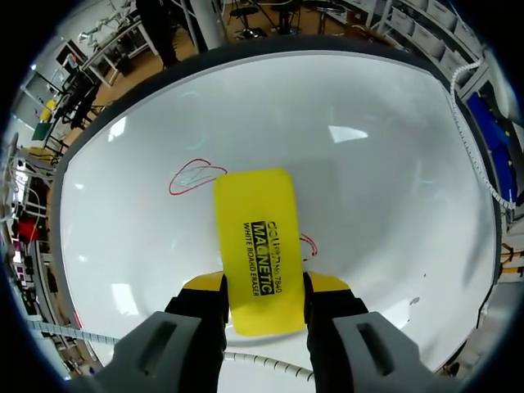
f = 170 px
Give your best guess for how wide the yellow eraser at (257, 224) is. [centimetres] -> approx. 5 centimetres
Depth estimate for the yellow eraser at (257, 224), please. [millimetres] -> approx. 96 millimetres
